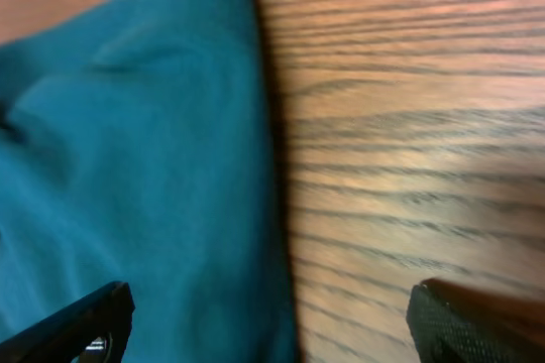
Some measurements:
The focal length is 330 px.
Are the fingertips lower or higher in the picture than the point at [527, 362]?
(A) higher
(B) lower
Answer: A
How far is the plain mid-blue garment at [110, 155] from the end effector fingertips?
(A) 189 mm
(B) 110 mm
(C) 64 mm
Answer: B
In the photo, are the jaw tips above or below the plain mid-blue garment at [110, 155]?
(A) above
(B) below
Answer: B
